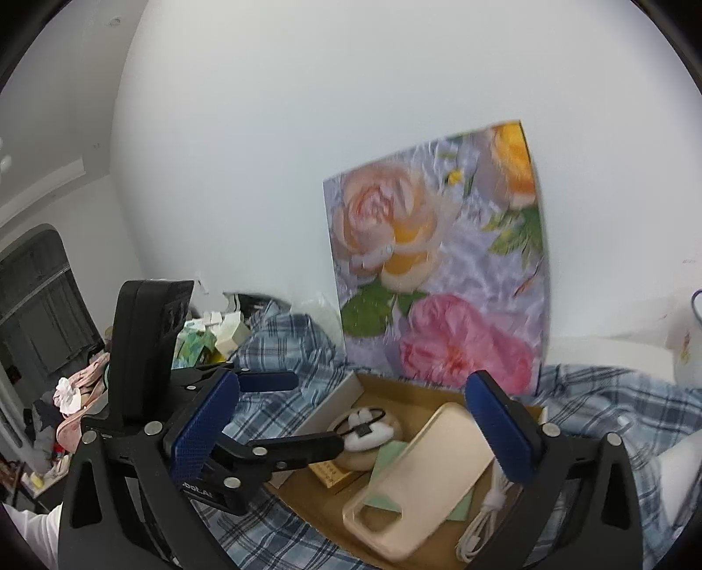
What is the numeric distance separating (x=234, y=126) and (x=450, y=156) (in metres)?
0.50

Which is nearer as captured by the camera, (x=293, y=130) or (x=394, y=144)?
(x=394, y=144)

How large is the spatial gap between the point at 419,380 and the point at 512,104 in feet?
1.24

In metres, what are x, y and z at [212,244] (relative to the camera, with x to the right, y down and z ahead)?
(-0.446, -0.158, 0.784)

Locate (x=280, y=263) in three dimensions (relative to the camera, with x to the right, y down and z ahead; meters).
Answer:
(-0.160, -0.068, 0.604)

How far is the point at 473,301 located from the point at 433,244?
7.9 cm

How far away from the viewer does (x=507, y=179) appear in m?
0.22

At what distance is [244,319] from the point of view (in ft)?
2.12

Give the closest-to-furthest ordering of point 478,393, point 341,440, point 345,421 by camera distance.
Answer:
point 478,393
point 341,440
point 345,421

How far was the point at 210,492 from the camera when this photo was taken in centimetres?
8.2

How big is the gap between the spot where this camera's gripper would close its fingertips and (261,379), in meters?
0.12

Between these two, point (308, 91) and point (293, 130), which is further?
point (293, 130)

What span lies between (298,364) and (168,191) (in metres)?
0.97

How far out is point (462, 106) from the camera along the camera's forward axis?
252mm

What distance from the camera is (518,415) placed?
2.75 inches

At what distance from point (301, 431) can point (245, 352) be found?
214 millimetres

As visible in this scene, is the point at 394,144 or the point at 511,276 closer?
the point at 511,276

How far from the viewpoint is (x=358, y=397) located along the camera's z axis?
343mm

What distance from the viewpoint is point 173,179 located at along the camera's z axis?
79.0cm

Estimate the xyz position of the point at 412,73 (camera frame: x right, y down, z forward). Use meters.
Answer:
(0.081, -0.289, 0.260)

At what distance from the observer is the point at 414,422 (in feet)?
0.91

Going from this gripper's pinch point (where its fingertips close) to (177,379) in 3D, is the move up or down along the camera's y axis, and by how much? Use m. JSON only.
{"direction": "down", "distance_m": 0.030}

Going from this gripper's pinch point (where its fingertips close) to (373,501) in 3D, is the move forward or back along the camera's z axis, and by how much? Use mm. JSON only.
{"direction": "forward", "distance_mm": 56}

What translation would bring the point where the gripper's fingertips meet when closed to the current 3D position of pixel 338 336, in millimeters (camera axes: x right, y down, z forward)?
(-25, 49, 402)

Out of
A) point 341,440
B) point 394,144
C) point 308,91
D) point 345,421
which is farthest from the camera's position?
point 308,91

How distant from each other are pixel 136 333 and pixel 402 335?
30.9 centimetres

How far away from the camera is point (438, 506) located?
168mm
